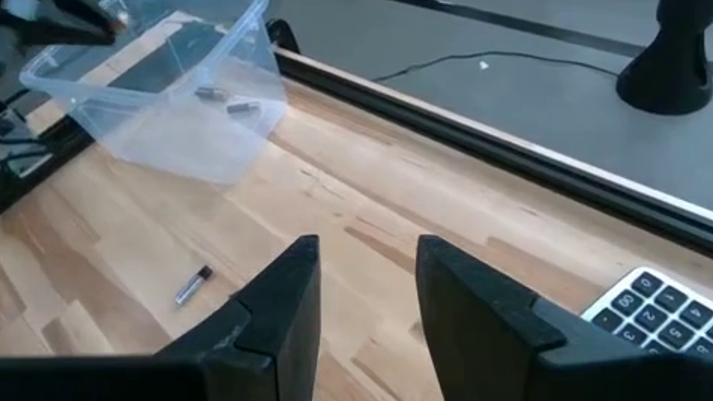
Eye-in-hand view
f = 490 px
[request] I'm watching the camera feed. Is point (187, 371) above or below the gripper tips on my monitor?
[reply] below
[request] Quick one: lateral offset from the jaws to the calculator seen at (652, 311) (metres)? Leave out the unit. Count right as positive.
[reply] 0.215
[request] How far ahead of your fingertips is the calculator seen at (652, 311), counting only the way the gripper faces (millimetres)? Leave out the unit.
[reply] 188
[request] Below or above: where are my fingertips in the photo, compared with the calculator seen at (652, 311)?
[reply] above
